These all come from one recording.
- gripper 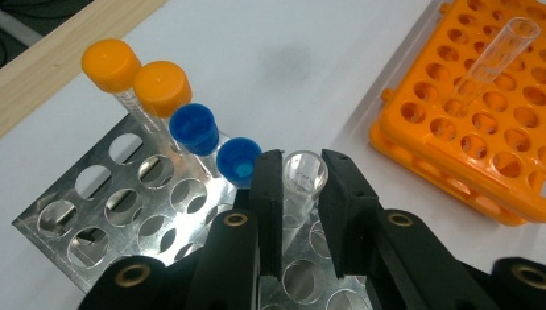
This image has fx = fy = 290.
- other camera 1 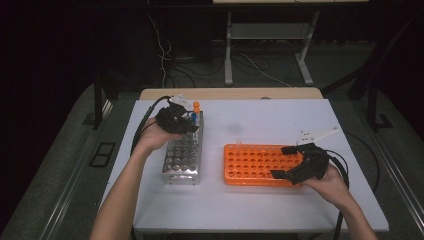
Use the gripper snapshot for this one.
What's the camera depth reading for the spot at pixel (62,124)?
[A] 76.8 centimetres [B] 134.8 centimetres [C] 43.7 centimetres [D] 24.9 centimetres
D

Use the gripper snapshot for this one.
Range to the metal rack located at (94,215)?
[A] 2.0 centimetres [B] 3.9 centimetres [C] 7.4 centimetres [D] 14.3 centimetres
D

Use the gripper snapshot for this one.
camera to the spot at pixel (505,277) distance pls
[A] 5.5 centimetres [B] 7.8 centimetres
A

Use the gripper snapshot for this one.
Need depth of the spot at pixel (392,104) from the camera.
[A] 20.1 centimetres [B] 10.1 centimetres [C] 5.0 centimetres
A

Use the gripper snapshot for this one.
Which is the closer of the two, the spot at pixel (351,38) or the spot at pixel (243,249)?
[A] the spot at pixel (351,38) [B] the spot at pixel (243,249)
B

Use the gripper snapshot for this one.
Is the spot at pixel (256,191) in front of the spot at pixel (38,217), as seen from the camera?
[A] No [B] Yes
B

